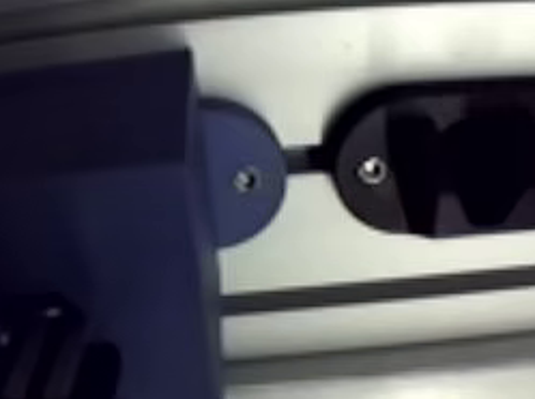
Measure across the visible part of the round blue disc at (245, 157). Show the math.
Actual size ≈ 3.9 cm
Opposite edges: (238, 103), (256, 235)
Size in pixels = √((256 − 238)² + (235 − 103)²) = 133 px
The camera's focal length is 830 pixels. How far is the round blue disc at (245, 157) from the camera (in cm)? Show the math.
Distance = focal length × actual size / size in pixels = 830 × 3.9 / 133 = 24.3 cm
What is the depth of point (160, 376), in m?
0.191
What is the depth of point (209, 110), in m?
0.223
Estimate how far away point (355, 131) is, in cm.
22.4
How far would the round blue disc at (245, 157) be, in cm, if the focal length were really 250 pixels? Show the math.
Distance = focal length × actual size / size in pixels = 250 × 3.9 / 133 = 7.3 cm
